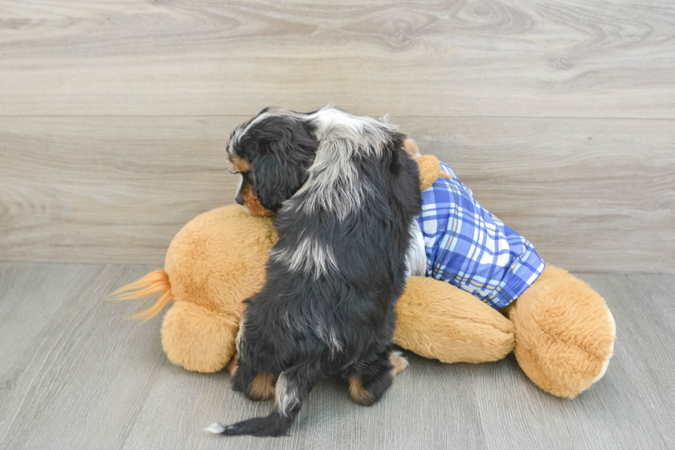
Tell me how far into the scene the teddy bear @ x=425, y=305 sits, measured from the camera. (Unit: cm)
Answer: 71.8 centimeters
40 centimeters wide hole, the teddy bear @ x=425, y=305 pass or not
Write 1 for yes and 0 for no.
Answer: 1
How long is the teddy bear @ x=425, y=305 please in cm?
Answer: 53.0 centimeters
